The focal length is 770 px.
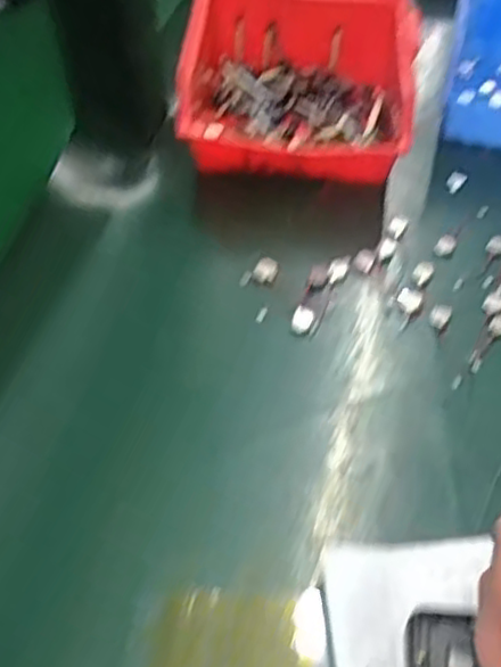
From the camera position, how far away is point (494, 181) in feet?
1.47

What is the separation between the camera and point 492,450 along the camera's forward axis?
0.32 m

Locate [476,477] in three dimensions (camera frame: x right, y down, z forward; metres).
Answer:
(0.093, 0.059, 0.307)

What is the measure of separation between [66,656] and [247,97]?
1.065 feet

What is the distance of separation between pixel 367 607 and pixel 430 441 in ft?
0.28

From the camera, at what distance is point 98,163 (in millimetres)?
431

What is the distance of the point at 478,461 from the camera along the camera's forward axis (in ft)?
1.03

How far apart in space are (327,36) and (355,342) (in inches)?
8.57

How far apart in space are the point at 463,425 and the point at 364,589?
3.72 inches

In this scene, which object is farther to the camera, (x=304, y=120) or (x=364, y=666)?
(x=304, y=120)

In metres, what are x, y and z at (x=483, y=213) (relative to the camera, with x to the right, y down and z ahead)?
(0.132, -0.067, 0.428)

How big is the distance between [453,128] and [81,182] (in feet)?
0.72

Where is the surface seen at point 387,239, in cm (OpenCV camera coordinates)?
(7.2, -4.9, 40.2)

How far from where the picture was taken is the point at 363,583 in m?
0.27

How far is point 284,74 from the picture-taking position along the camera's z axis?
18.93 inches

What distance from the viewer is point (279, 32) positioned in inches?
18.94

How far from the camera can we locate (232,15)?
47.6 centimetres

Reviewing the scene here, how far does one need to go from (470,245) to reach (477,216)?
0.03 meters

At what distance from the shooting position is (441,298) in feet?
1.24
